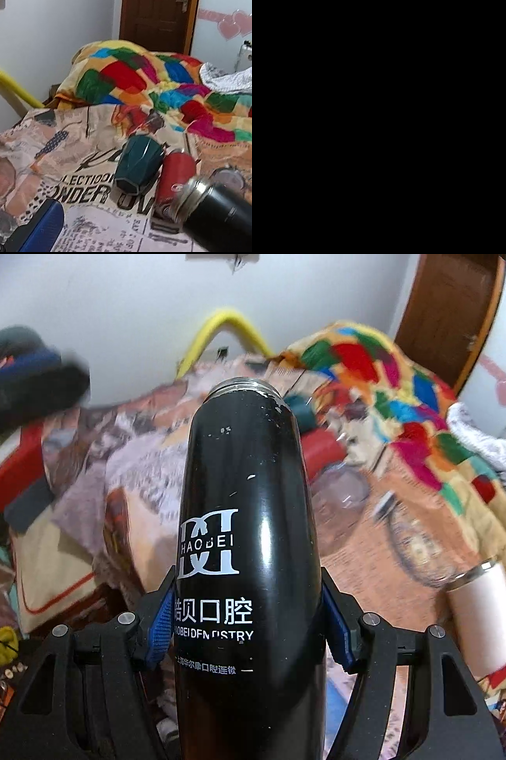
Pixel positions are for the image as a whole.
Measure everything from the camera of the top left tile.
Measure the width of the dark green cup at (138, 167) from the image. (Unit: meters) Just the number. 0.07
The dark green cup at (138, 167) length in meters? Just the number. 0.10
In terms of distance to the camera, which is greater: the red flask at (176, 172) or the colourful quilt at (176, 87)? colourful quilt
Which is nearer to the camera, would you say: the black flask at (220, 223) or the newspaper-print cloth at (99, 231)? black flask
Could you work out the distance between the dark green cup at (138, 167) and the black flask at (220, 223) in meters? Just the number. 0.20
